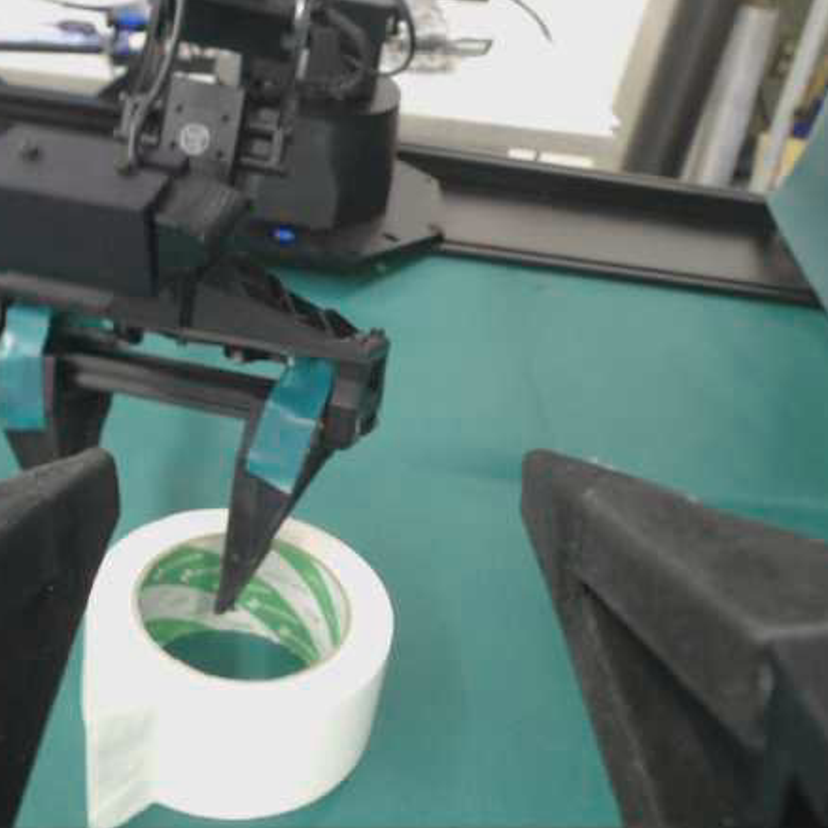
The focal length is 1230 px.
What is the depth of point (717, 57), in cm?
242.4
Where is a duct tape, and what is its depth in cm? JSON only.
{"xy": [199, 743], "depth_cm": 38.6}
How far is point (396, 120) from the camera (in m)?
0.783
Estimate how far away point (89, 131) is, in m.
0.907
